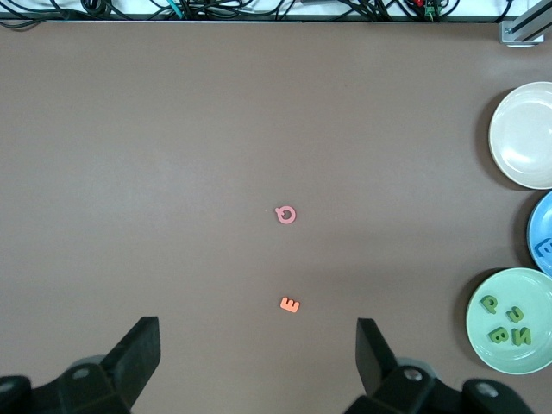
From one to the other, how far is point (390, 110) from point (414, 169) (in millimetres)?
120

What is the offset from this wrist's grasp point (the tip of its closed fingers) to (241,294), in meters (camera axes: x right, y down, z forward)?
(-0.058, 0.093, 0.456)

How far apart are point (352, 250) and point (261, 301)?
0.637 feet

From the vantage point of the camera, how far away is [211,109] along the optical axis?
24.28 inches

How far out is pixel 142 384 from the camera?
0.134 metres

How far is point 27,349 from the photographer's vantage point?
0.604 metres

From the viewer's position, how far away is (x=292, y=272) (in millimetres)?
624

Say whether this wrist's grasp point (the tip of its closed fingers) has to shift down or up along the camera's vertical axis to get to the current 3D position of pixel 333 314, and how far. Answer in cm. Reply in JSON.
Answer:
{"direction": "down", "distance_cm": 13.3}

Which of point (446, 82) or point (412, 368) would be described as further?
point (446, 82)

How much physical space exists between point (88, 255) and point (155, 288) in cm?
13.6

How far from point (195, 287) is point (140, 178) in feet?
0.740

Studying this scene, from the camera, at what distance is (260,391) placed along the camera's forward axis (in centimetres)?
62.2

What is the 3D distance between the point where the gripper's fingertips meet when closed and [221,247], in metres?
0.464

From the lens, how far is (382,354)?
4.66 inches

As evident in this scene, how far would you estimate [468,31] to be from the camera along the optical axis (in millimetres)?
637

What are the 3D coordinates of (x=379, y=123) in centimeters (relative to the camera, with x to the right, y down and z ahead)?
(18.9, -16.4, 63.0)

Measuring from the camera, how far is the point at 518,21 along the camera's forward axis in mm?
611

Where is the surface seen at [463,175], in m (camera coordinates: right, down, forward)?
(0.354, -0.067, 0.636)

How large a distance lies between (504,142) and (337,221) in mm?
354

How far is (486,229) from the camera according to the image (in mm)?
638

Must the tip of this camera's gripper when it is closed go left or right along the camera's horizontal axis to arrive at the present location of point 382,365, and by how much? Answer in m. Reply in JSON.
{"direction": "right", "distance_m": 0.046}

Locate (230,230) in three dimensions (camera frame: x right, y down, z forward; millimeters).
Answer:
(-89, 37, 619)

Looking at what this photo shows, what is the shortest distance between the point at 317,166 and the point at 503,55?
42.0cm

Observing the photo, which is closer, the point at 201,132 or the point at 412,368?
the point at 412,368
